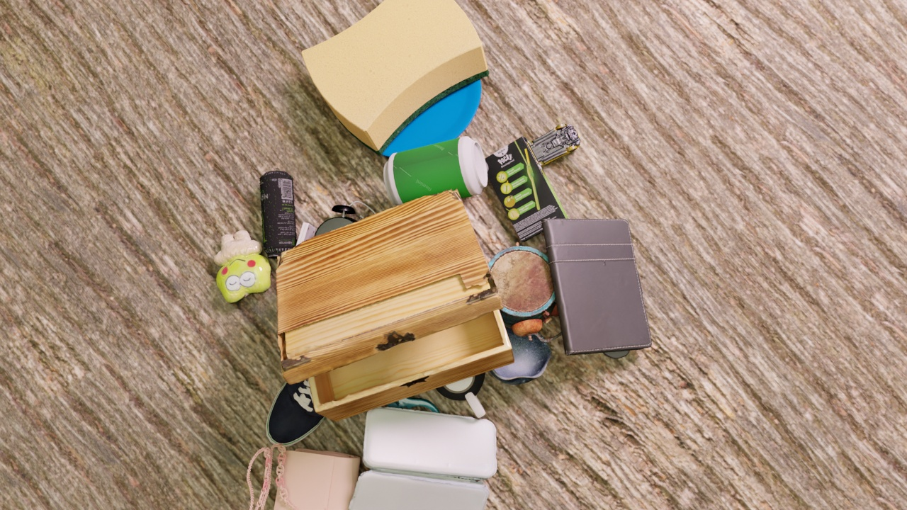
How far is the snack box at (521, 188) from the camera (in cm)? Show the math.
Endpoints: (498, 150), (541, 232)
True size ≈ 14.8 cm
Size in pixels = √((541 - 498)² + (232 - 150)²) = 93 px
Focal length ≈ 650 px
Distance from the camera = focal length · true size / size in pixels = 650 · 14.8 / 93 = 103.4 cm
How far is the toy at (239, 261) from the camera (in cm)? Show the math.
Endpoints: (239, 230), (239, 301)
True size ≈ 11.4 cm
Size in pixels = 301 - 230 = 71 px
Distance from the camera = focal length · true size / size in pixels = 650 · 11.4 / 71 = 104.4 cm
